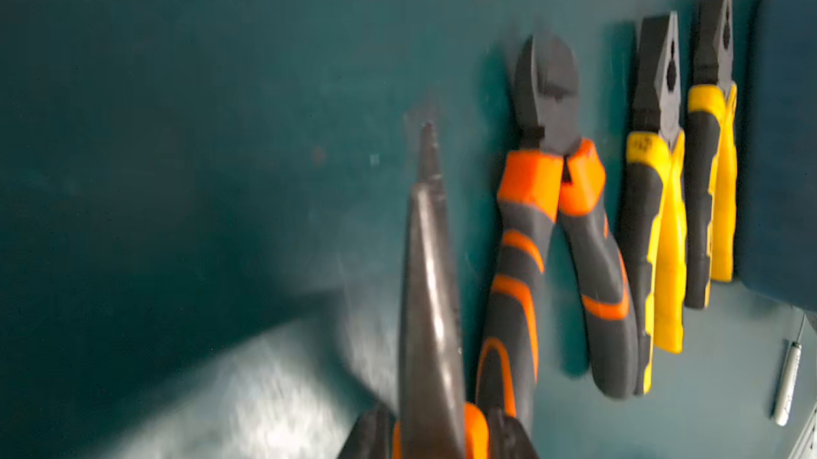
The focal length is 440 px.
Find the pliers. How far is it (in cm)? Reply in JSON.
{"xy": [653, 209], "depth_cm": 20.8}
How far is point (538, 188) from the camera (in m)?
0.149
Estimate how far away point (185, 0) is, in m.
0.090
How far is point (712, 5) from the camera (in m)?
0.239
